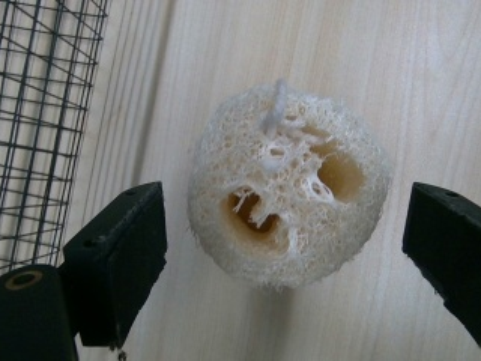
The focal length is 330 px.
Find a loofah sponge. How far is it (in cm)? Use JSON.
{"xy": [287, 184], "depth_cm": 9.7}
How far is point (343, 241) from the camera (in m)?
0.099
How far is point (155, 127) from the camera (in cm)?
17.8
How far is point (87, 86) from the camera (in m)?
0.181
